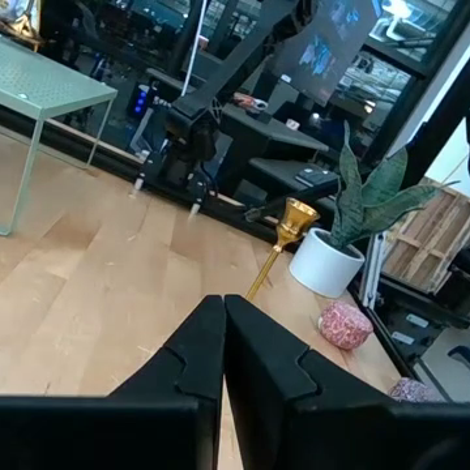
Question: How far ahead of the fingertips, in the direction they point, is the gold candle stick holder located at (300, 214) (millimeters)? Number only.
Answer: 331

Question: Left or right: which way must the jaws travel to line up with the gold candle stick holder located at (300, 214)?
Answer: right

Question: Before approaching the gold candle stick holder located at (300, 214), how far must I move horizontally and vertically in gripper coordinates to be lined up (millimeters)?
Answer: 114 to the right, 72 down

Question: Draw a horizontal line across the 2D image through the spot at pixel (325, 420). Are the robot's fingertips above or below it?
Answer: above

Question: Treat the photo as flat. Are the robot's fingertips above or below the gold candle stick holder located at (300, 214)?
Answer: below

